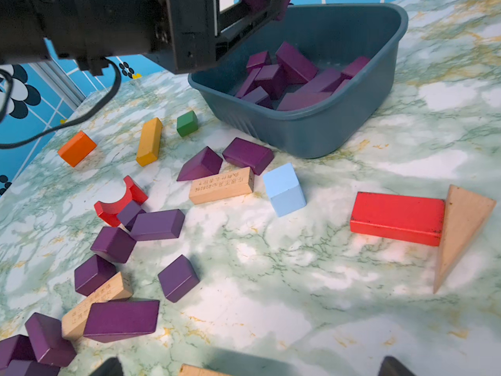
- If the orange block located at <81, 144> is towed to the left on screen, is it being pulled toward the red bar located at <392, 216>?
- No
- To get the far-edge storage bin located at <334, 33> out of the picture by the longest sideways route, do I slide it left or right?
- Left
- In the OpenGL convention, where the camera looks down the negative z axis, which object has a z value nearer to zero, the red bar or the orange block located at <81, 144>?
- The red bar
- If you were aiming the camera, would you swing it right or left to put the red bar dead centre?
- Right
